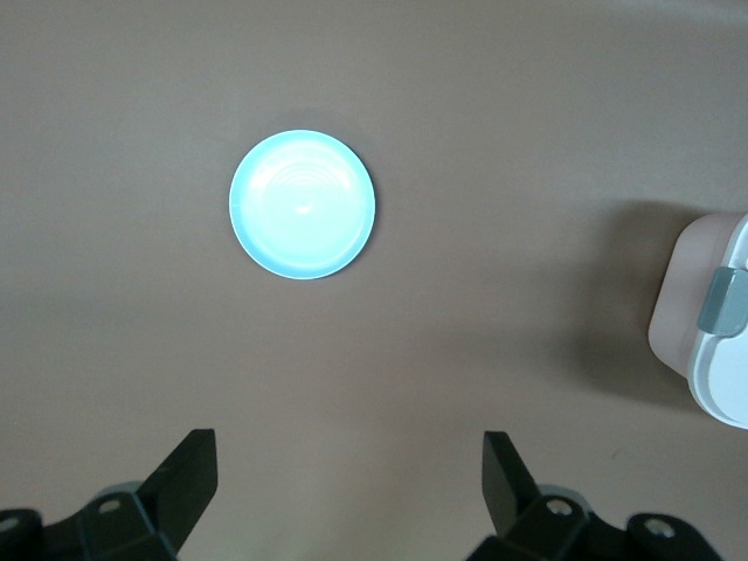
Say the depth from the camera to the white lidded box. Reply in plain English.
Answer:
Somewhere near 43.1 centimetres.
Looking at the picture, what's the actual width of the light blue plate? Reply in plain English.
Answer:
Somewhere near 18.6 centimetres.
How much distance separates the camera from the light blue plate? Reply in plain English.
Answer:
Looks like 57.8 centimetres.
